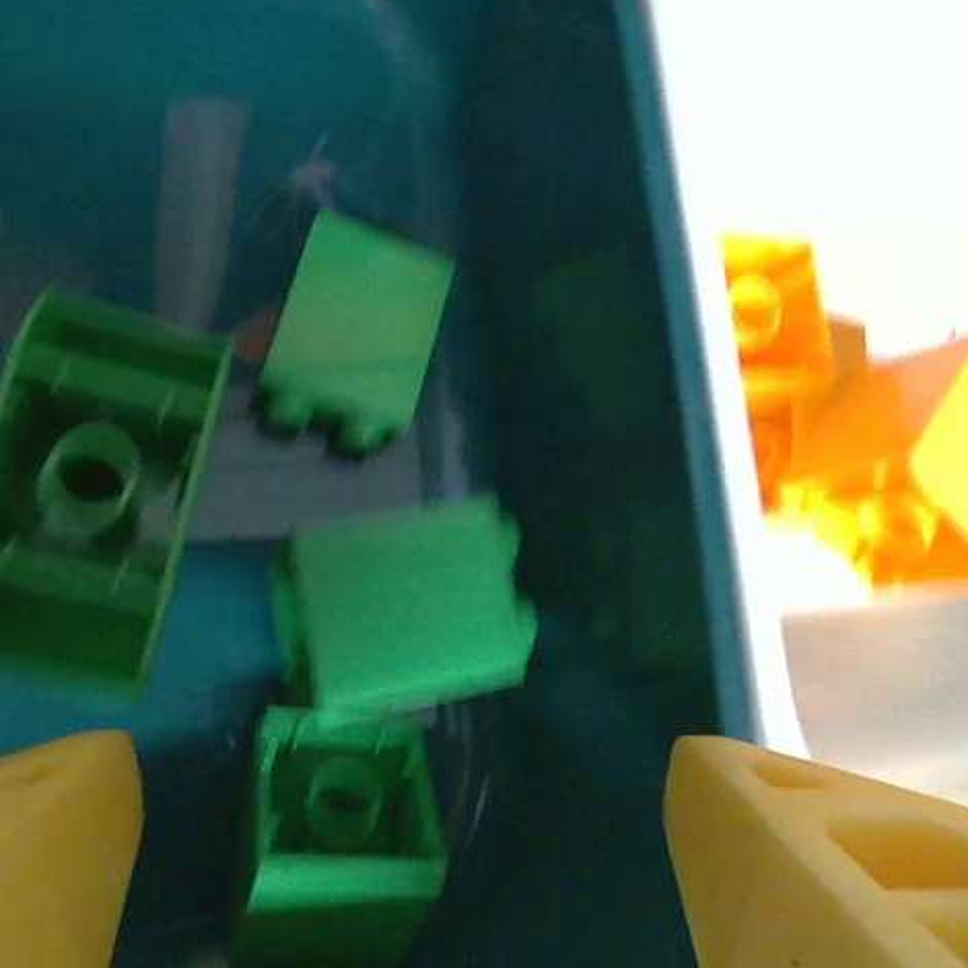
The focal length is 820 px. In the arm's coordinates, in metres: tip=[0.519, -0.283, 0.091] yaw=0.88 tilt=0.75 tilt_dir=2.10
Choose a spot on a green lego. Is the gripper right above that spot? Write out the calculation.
Green lego: pixel (342, 870)
Where the gripper would land: (300, 736)
Gap right in the image ~ 0.005 m
Gap up in the image ~ -0.020 m
Image right, in the arm's axes = (cos(yaw), sin(yaw)) = (cos(0.88), sin(0.88)) = (0.637, 0.771)
Image up, in the arm's axes = (-sin(yaw), cos(yaw)) = (-0.771, 0.637)
Move = gap right * image right + gap up * image up = 0.005 * (0.637, 0.771) + (-0.020) * (-0.771, 0.637) = (0.019, -0.009) m
Goal = tip + move = (0.519, -0.283) + (0.019, -0.009) = (0.538, -0.292) m
Length of the move = sqrt(0.019**2 + (-0.009)**2) = 0.021 m
Lined up (within 0.02 m)? 0.021 >= 0.02, so no
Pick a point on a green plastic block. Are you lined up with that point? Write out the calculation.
Green plastic block: pixel (62, 550)
Where the gripper would land: (300, 736)
Gap right in the image ~ -0.041 m
Gap up in the image ~ 0.029 m
Image right, in the arm's axes = (cos(yaw), sin(yaw)) = (cos(0.88), sin(0.88)) = (0.637, 0.771)
Image up, in the arm's axes = (-sin(yaw), cos(yaw)) = (-0.771, 0.637)
Move = gap right * image right + gap up * image up = -0.041 * (0.637, 0.771) + 0.029 * (-0.771, 0.637) = (-0.048, -0.013) m
Goal = tip + move = (0.519, -0.283) + (-0.048, -0.013) = (0.471, -0.296) m
Length of the move = sqrt((-0.048)**2 + (-0.013)**2) = 0.050 m
Lined up (within 0.02 m)? 0.050 >= 0.02, so no
